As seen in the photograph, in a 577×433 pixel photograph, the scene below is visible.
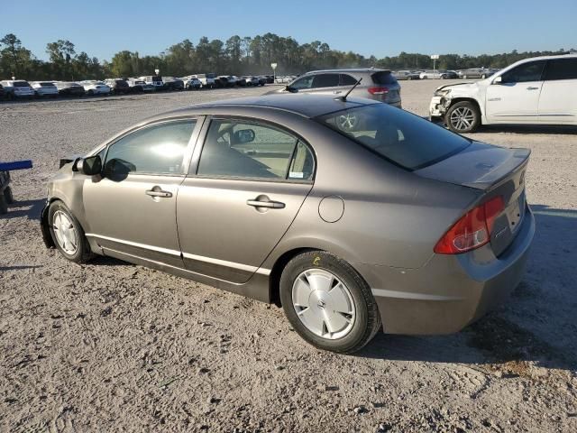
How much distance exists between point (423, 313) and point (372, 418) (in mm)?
630

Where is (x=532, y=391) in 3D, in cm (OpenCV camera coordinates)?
(133, 95, 260)

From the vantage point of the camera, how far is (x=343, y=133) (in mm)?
3072

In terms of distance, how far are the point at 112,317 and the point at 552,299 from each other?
331 centimetres

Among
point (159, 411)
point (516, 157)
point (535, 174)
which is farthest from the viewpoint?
point (535, 174)

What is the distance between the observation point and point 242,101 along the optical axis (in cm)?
373

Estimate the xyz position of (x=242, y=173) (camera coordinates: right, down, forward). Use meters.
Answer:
(-0.32, -0.30, 3.35)

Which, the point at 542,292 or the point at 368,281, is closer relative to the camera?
the point at 368,281

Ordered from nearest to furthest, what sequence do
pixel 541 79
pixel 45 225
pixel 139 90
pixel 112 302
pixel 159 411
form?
pixel 159 411
pixel 112 302
pixel 45 225
pixel 541 79
pixel 139 90

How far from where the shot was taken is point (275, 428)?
96.4 inches

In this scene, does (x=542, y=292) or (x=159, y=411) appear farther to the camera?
(x=542, y=292)

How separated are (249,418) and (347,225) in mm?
1184

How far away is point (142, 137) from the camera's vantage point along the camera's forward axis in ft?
13.2

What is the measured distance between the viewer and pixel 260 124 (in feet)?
11.0

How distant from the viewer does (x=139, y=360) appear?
122 inches

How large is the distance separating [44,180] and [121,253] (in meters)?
5.25

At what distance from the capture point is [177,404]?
2666mm

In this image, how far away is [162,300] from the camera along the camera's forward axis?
155 inches

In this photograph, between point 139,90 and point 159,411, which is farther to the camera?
point 139,90

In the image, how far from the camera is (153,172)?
383 cm

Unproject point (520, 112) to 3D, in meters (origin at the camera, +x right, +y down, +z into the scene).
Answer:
(5.08, -2.28, 10.42)

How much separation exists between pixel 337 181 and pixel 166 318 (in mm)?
1746

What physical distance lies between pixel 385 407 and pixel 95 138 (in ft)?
43.9
